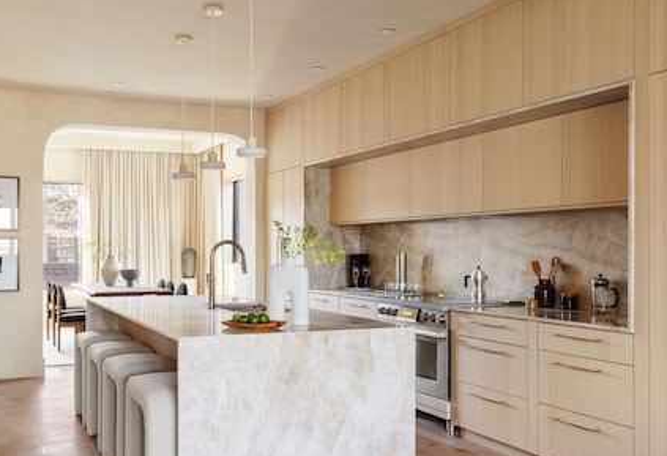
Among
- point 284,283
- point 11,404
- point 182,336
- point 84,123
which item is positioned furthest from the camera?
point 84,123

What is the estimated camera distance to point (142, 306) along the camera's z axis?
4055 mm

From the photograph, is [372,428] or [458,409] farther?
[458,409]

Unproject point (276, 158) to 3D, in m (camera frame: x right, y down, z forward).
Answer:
(-0.58, -0.70, 7.13)

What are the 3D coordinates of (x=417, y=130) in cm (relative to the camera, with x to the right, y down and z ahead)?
(58, -68, 502)

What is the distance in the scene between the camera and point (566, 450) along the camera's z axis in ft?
12.1

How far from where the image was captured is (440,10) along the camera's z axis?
4.43 m

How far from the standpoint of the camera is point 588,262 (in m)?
4.41

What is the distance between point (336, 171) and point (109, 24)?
2.68 metres

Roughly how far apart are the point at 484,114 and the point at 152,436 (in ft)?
9.10

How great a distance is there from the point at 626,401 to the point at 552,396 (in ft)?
1.56

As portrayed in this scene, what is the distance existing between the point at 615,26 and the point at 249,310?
235 centimetres

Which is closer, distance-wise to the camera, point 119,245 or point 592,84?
point 592,84

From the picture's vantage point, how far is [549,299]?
178 inches

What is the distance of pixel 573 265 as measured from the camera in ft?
14.8

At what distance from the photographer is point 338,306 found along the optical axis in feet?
19.5

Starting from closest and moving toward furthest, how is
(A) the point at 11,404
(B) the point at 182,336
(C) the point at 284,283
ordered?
(B) the point at 182,336 < (C) the point at 284,283 < (A) the point at 11,404

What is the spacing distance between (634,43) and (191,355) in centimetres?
248

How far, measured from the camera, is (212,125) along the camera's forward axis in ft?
22.5

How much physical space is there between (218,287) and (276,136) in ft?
12.1

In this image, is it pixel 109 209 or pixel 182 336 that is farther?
pixel 109 209

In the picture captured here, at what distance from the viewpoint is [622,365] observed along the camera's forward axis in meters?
3.40

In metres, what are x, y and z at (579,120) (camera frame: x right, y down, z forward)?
(1.36, -0.59, 4.06)
